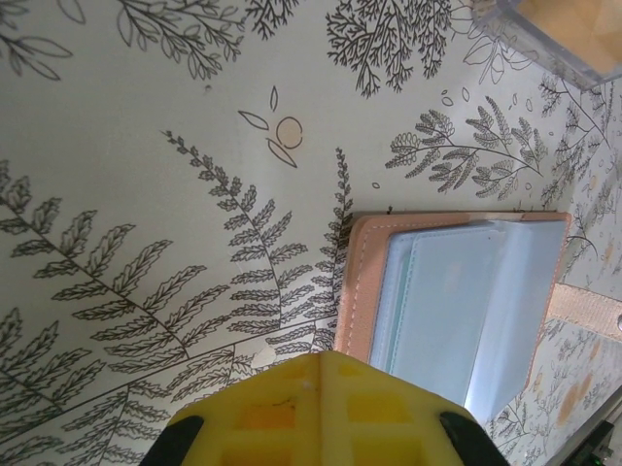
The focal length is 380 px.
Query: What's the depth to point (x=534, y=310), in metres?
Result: 0.189 m
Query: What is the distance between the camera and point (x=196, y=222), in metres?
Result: 0.080 m
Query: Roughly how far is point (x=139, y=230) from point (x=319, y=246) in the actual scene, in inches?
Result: 1.8 in
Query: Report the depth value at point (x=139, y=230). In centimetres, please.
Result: 7.3 cm
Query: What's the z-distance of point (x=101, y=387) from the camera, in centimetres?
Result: 7.6 cm
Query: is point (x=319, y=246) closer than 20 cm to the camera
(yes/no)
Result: yes
